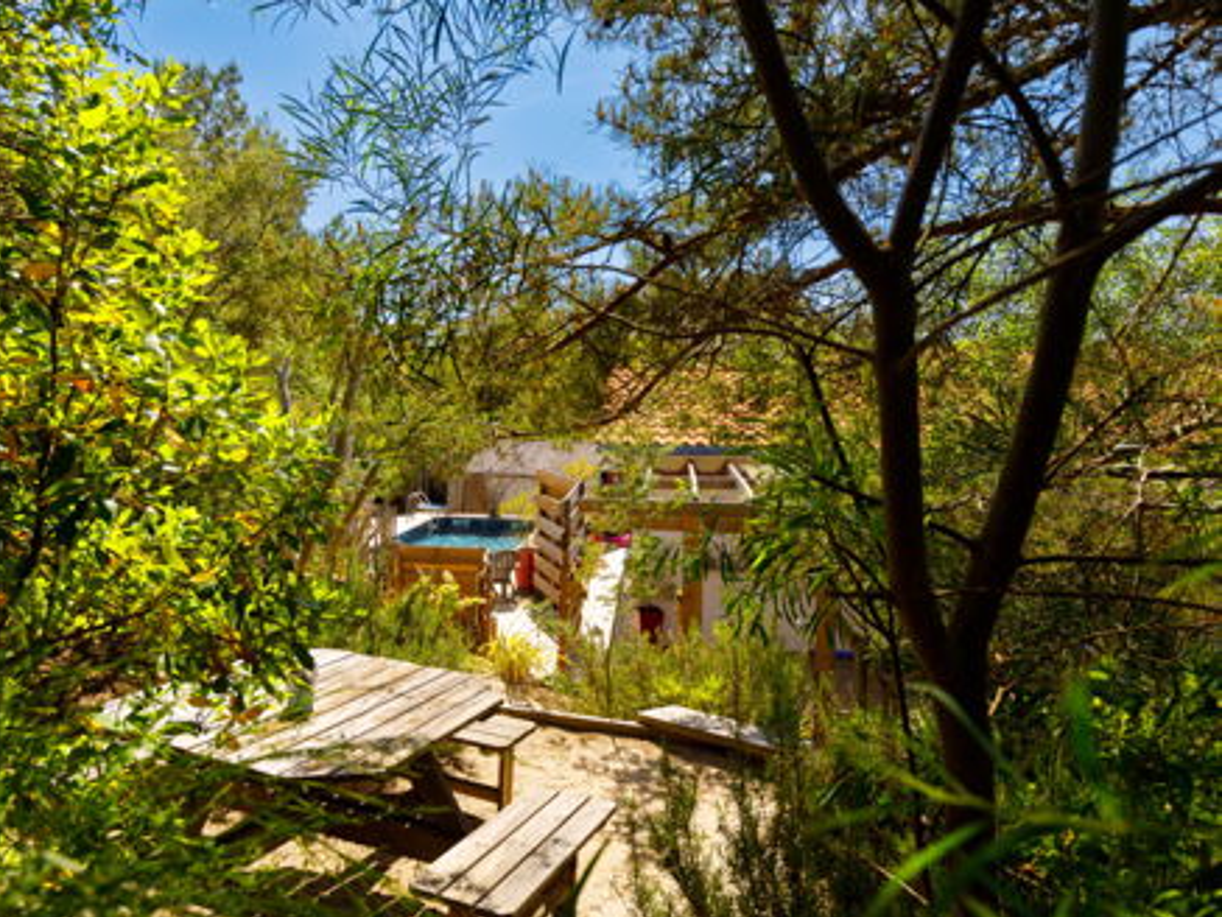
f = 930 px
(1) Range to the picnic table?
Solution: 372 cm
(2) Tell me how wide the wooden plank at (339,714) is.
Solution: 14 cm
(3) Estimate how far from the lens the wooden plank at (339,714) is.
Solution: 396 cm
